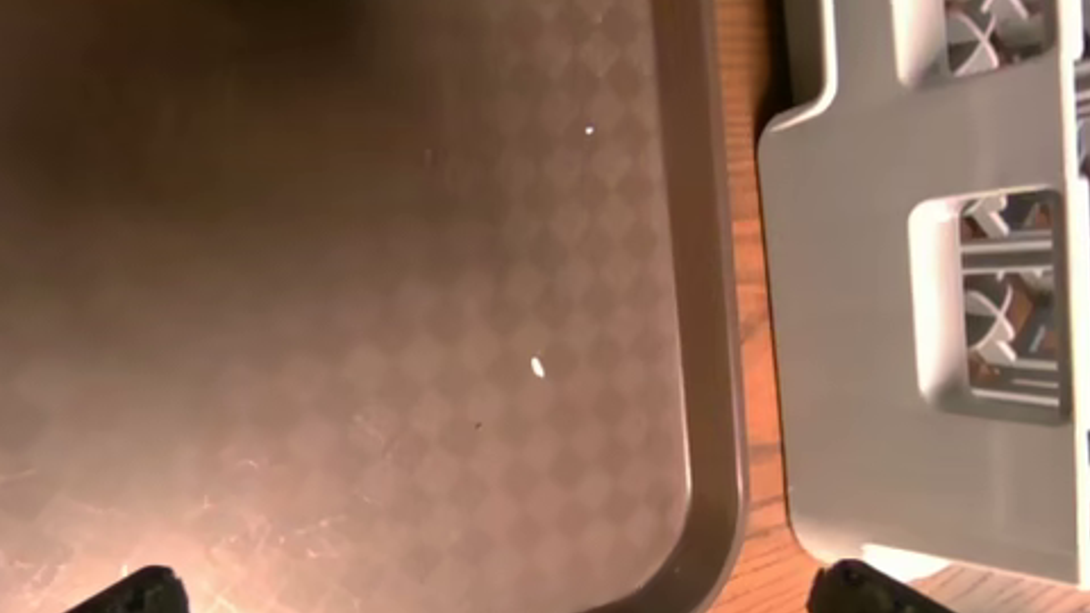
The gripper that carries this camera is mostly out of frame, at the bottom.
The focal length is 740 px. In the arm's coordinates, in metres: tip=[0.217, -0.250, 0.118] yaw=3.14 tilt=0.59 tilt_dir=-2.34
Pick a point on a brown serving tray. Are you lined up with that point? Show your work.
Brown serving tray: pixel (219, 273)
Going straight down, the gripper lands at: (307, 443)
Offset right in the picture: about -0.023 m
Offset up in the picture: about 0.048 m
Picture right, in the arm's axes = (cos(yaw), sin(yaw)) = (cos(3.14), sin(3.14)) = (-1.000, 0.002)
Picture up, in the arm's axes = (-sin(yaw), cos(yaw)) = (-0.002, -1.000)
Move = offset right * picture right + offset up * picture up = -0.023 * (-1.000, 0.002) + 0.048 * (-0.002, -1.000) = (0.023, -0.048) m
New position = tip + move = (0.217, -0.250) + (0.023, -0.048) = (0.240, -0.298) m
Distance to move = sqrt(0.023^2 + (-0.048)^2) = 0.053 m
Lined up (within 0.02 m)? 0.053 >= 0.02, so no
